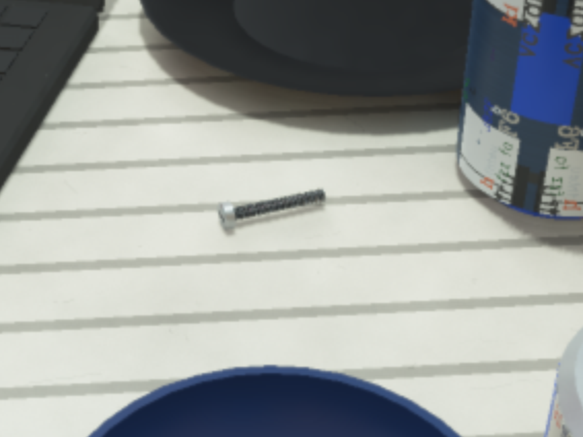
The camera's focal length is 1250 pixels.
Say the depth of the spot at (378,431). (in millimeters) about 329 mm
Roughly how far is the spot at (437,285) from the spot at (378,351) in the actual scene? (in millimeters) about 38 mm
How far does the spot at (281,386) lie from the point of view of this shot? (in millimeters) about 333 mm
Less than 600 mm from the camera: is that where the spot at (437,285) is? yes
